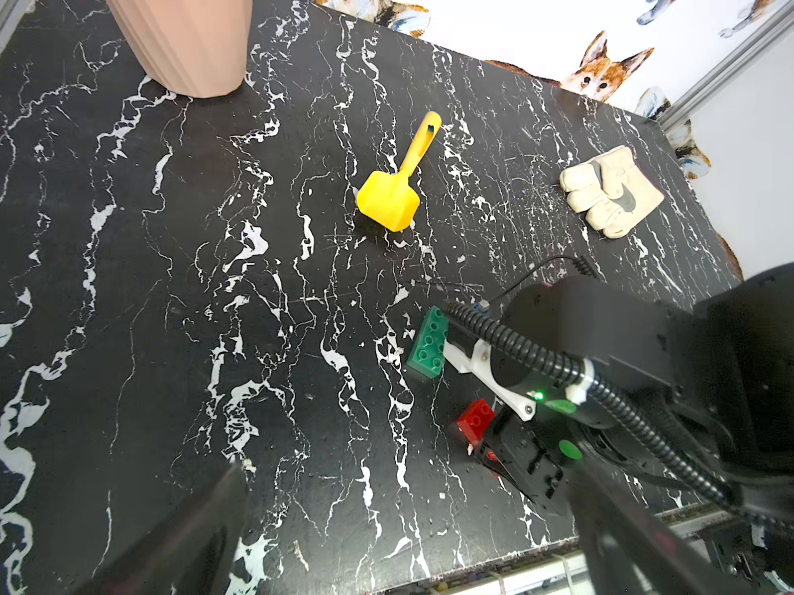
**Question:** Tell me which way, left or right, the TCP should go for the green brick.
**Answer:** The answer is right.

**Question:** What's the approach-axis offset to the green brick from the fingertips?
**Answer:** 0.204 m forward.

